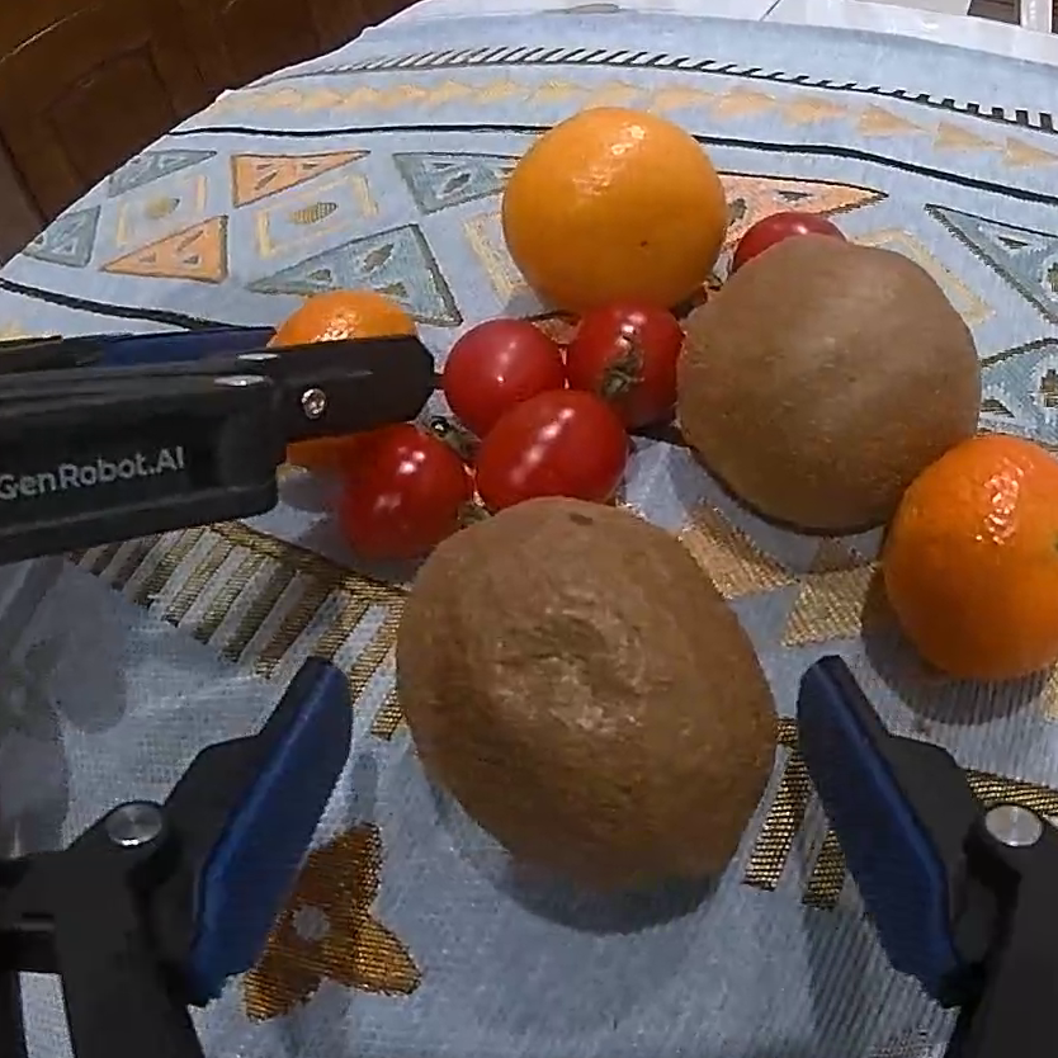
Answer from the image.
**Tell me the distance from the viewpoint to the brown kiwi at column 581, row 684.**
I'd say 9.4 cm.

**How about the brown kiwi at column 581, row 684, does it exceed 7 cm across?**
No.

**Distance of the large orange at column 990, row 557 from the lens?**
About 11.0 cm from the camera.

